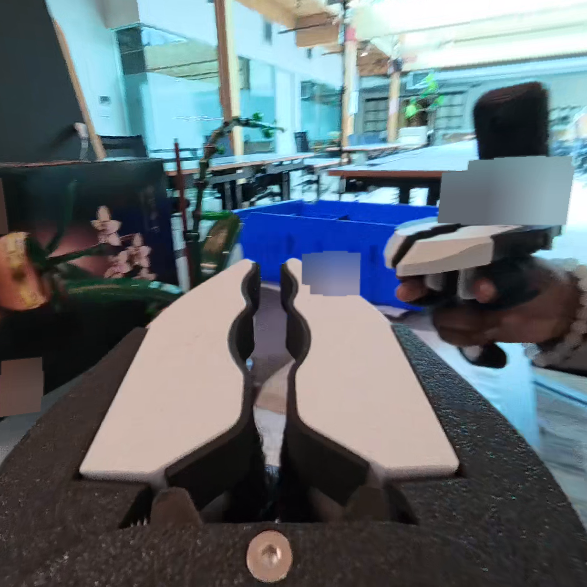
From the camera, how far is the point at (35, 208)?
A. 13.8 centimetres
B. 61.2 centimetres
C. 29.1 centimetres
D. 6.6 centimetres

C

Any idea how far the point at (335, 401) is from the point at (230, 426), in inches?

0.8 inches

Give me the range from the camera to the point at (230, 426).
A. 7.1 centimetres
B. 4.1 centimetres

A

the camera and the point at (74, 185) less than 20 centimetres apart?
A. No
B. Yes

A

